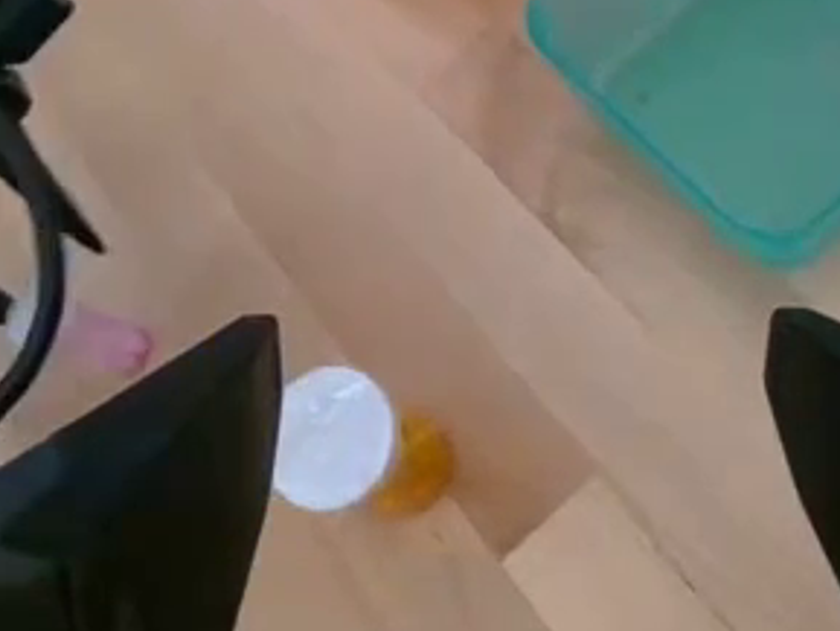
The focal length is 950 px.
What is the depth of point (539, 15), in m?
0.336
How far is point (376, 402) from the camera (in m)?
0.299
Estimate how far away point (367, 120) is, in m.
0.425
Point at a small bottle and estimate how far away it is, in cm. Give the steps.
Position in the image: (367, 455)
Opposite edges: (362, 505), (371, 380)
Apparent size = sqrt((371 - 362)^2 + (505 - 380)^2) = 125 px
Physical size ≈ 3.8 cm
Depth = focal length * physical size / apparent size = 950 * 3.8 / 125 = 28.9 cm
